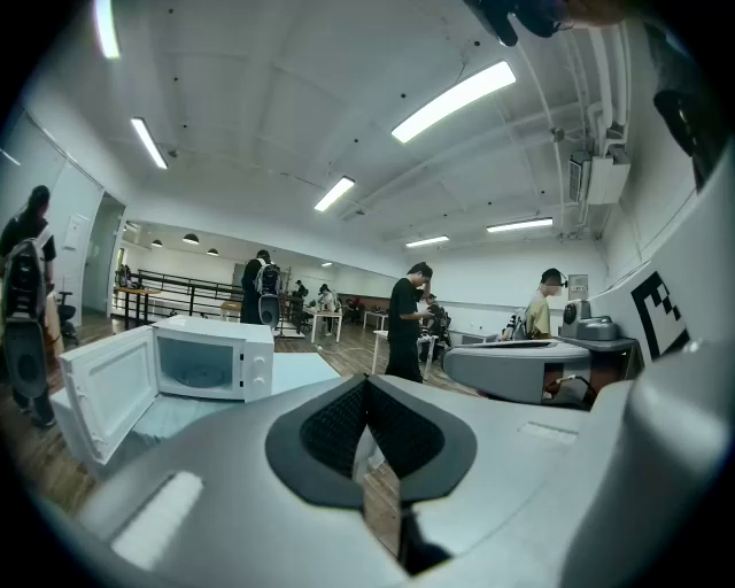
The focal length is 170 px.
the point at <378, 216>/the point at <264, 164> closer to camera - The point at <264, 164>.
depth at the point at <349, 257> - 4.89 m.
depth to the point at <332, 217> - 4.46 m.
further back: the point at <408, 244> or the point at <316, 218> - The point at <408, 244>.
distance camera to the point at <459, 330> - 4.44 m.
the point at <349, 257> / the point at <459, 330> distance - 3.73 m.
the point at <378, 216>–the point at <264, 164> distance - 2.91 m.
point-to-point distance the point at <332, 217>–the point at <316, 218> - 0.47 m.
